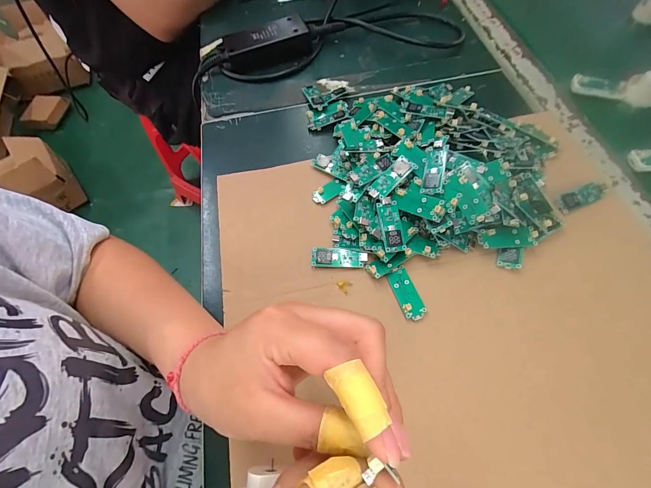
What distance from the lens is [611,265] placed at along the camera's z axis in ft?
0.942

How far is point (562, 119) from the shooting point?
0.369m

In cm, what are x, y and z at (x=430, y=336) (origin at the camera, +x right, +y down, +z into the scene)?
(8.7, 7.7, 26.7)

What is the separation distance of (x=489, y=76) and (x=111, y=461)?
541mm

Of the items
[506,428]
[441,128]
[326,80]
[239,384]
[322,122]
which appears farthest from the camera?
[326,80]

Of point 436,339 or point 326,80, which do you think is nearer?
point 436,339

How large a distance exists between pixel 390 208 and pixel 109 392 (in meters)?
0.250

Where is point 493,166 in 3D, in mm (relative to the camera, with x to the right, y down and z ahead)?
(151, -70, 287)

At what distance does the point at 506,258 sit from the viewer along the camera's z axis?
0.948ft

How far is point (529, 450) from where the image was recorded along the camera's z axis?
22.5 centimetres

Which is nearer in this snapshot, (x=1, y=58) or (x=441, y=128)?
(x=441, y=128)

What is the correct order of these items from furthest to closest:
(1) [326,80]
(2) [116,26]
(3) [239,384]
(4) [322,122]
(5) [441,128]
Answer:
(2) [116,26]
(1) [326,80]
(4) [322,122]
(5) [441,128]
(3) [239,384]

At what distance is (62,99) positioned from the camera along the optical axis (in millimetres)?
1340

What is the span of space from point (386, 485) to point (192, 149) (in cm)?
92.1

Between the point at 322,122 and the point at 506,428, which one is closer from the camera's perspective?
the point at 506,428

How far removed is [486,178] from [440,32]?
296 mm

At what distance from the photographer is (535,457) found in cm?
22.3

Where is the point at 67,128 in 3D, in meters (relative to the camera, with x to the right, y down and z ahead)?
(-1.085, -0.487, 1.345)

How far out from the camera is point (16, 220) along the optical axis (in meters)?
0.220

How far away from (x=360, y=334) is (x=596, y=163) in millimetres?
359

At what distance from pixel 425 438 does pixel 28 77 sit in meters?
1.960

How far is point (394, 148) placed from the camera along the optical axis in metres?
0.317

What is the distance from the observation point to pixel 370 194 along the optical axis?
297mm
